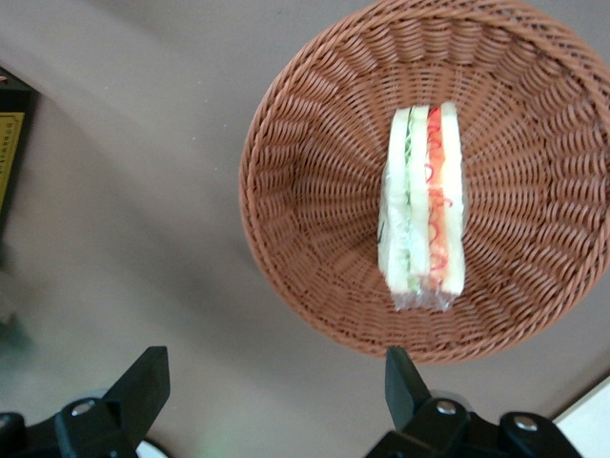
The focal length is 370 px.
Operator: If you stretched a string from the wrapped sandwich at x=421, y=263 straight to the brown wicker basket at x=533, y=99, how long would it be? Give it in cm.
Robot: 16.3 cm
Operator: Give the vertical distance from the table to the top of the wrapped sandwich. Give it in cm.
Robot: 13.2 cm
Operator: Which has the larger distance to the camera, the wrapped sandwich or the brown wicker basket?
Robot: the brown wicker basket
